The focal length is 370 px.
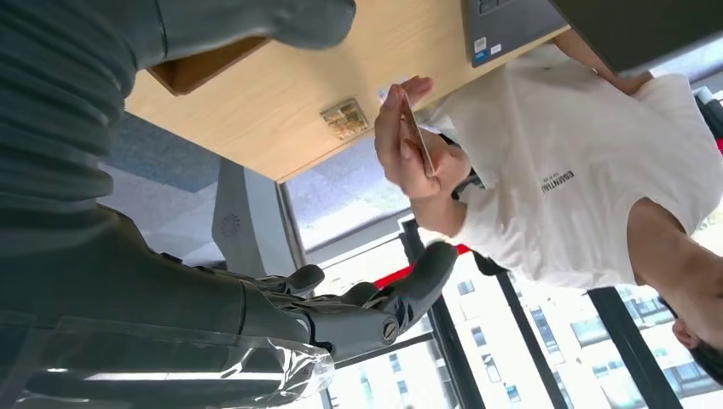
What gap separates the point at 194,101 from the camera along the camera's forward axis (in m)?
0.449

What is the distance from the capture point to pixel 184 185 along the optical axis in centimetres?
184.7

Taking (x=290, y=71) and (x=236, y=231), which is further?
(x=236, y=231)

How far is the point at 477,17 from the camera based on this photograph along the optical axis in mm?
411

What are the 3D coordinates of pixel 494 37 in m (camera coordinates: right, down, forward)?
(0.167, -0.214, 0.456)

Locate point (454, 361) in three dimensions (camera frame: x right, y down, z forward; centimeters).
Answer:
(80.5, 130.2, 311.9)

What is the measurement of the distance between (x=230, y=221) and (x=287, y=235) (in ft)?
0.902

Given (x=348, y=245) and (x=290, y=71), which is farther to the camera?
(x=348, y=245)

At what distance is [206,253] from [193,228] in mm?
470

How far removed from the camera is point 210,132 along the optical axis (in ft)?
1.662

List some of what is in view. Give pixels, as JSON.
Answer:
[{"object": "card", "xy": [415, 135]}]

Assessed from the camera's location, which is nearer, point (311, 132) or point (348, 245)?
point (311, 132)

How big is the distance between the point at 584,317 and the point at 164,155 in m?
3.211

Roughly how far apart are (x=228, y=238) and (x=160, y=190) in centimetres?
76.9

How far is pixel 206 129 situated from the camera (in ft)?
1.639

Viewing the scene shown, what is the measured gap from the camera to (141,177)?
170.1 centimetres

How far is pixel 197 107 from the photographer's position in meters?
0.458

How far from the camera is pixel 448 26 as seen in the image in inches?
17.91
